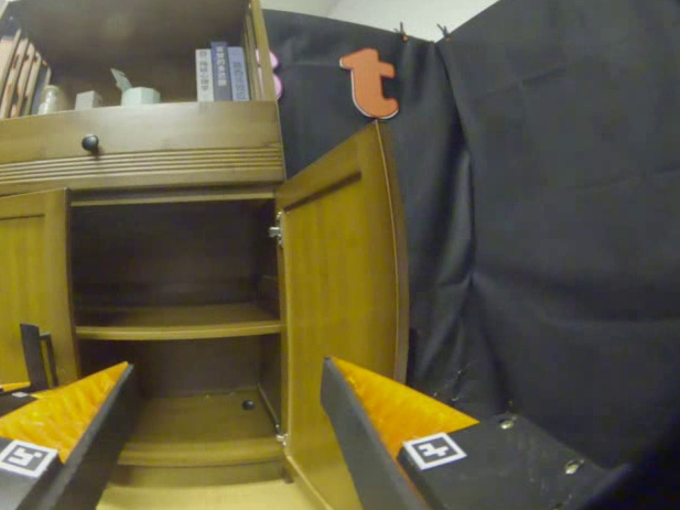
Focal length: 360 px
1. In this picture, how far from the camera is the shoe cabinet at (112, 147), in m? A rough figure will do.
0.42 m
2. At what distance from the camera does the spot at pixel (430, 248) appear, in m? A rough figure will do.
1.21 m
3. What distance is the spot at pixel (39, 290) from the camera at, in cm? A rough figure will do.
37 cm
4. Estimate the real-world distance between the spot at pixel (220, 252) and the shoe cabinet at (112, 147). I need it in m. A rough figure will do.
0.46 m
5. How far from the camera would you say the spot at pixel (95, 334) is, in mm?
438 mm
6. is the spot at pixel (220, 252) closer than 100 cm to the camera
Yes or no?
yes
